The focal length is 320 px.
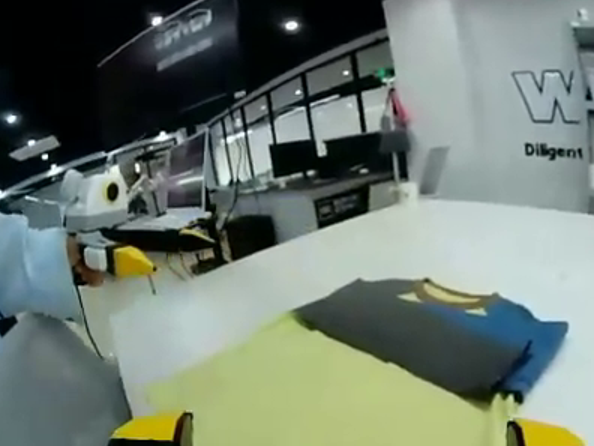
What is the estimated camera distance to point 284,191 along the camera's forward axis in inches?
104.90

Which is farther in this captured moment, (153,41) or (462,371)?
(153,41)

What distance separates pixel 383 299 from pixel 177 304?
0.42m

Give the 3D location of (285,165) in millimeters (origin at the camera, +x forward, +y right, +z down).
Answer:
(3113, -118, -566)

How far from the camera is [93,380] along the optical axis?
319 millimetres

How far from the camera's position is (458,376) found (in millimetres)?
252

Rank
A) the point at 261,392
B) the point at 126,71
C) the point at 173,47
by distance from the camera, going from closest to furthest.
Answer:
the point at 261,392
the point at 173,47
the point at 126,71

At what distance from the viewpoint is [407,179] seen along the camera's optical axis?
2855mm

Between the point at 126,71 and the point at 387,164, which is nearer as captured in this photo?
the point at 126,71

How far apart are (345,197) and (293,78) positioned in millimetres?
3173

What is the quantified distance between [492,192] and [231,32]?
253.5 centimetres

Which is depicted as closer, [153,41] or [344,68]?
[153,41]

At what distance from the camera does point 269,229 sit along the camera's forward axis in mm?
2874

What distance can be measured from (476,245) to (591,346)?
15.91 inches

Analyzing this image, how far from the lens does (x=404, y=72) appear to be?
2589mm

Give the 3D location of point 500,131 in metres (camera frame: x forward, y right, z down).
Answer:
(2.225, 1.669, -0.859)

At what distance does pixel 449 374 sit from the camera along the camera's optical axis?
260 millimetres

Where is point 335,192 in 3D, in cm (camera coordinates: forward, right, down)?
(253.3, 30.3, -24.3)

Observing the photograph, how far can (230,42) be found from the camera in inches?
28.49

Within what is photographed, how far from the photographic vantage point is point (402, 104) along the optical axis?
268.7cm

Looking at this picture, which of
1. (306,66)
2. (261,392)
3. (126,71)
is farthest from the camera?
(306,66)

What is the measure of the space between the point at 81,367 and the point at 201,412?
7.51 inches

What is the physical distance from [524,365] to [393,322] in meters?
0.18
